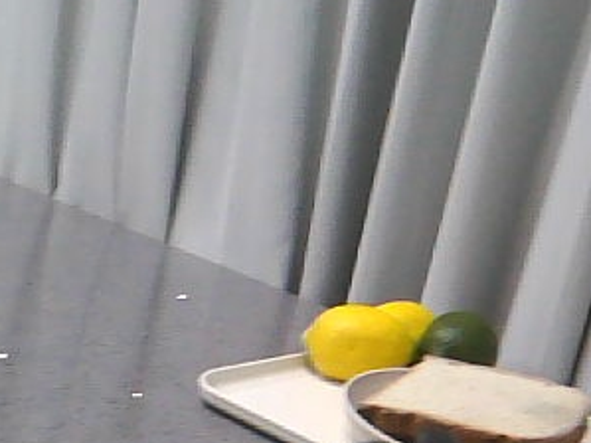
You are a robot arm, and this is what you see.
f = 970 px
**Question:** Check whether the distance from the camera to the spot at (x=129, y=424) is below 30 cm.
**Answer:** No.

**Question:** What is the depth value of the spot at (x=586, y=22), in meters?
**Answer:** 0.860 m.

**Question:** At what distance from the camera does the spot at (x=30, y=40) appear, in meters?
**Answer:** 1.325 m.

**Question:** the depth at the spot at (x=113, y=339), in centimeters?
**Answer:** 79.8 cm.

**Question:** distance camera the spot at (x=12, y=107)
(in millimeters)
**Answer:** 1369 mm.

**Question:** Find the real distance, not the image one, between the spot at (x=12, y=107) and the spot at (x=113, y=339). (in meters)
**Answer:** 0.664 m.

